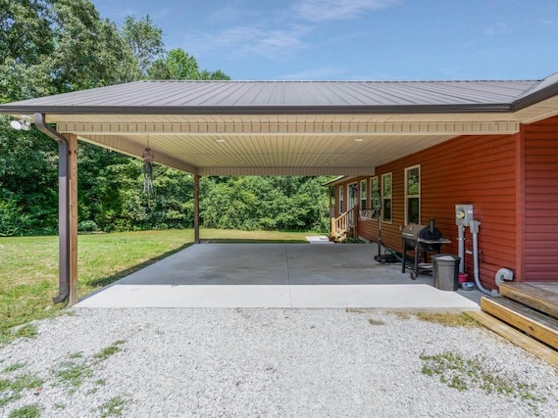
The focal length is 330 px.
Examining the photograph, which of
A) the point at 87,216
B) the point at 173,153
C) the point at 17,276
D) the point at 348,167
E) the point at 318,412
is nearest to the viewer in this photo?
the point at 318,412

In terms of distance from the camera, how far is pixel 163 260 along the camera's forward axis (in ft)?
27.0

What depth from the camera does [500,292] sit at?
14.4 feet

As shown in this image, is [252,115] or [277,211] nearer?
[252,115]

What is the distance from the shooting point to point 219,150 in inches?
302

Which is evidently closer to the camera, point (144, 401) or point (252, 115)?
point (144, 401)

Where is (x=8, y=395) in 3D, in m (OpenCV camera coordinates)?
(-2.00, 1.38, 2.49)

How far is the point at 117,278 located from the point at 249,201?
1388 centimetres

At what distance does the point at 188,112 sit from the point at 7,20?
728 inches

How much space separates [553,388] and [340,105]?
333 cm

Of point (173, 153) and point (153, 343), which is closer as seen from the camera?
point (153, 343)

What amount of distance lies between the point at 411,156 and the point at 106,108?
262 inches

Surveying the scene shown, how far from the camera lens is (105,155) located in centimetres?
1879

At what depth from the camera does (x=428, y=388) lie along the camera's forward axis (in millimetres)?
2538

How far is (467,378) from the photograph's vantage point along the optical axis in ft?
8.78

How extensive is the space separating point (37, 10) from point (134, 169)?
8686 millimetres

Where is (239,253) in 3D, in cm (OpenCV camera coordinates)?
(-112, 126, 956)

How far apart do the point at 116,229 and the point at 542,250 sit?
726 inches

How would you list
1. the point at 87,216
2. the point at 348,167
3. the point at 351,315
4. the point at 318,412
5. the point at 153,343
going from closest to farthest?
the point at 318,412 → the point at 153,343 → the point at 351,315 → the point at 348,167 → the point at 87,216

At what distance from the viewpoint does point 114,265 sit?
7559 millimetres

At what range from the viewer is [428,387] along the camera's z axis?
2.55m

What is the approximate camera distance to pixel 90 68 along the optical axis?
55.0 ft

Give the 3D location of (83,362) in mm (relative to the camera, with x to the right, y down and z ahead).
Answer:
(-1747, 1379, 3011)
